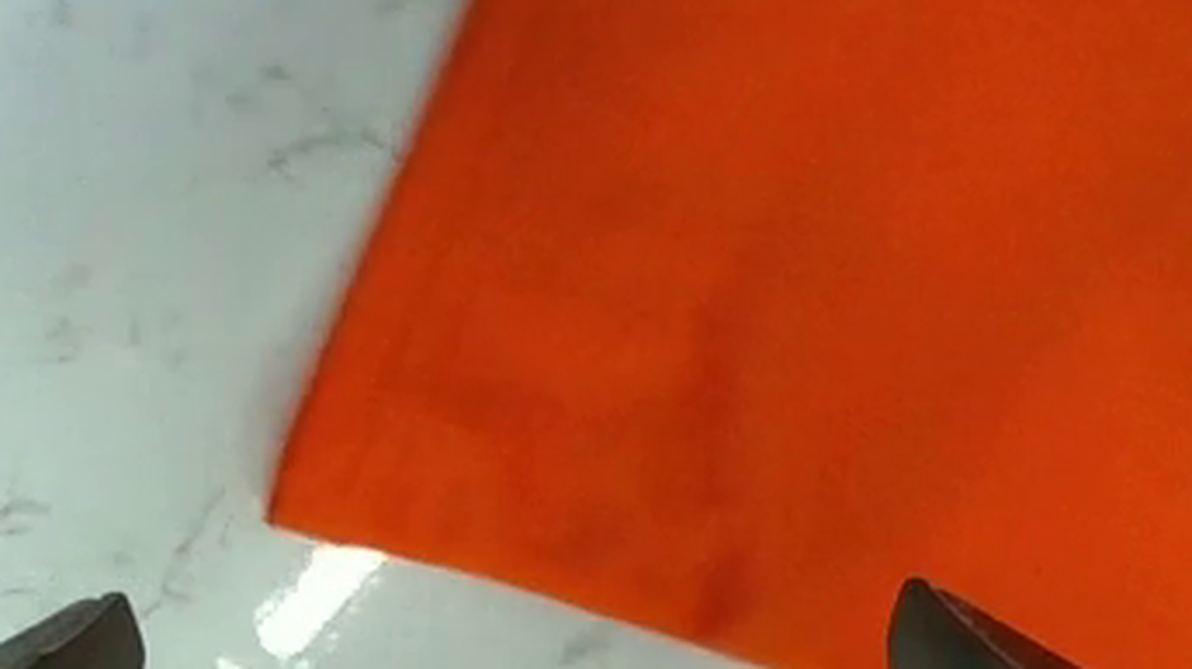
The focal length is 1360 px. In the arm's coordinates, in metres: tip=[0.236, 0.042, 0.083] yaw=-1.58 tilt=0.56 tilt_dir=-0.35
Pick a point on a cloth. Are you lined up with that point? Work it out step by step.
Cloth: at (1013, 143)
Going straight down, the gripper lands at: (418, 425)
Error right in the image ≈ 0.096 m
Error up in the image ≈ 0.042 m
Image right, in the arm's axes = (cos(yaw), sin(yaw)) = (cos(-1.58), sin(-1.58)) = (-0.009, -1.000)
Image up, in the arm's axes = (-sin(yaw), cos(yaw)) = (1.000, -0.009)
Move = error right · image right + error up · image up = 0.096 · (-0.009, -1.000) + 0.042 · (1.000, -0.009) = (0.041, -0.096) m
Target = tip + move = (0.236, 0.042) + (0.041, -0.096) = (0.277, -0.054) m
Length of the move = √(0.041² + (-0.096)²) = 0.104 m
Lined up (within 0.02 m)? 0.104 ≥ 0.02, so no
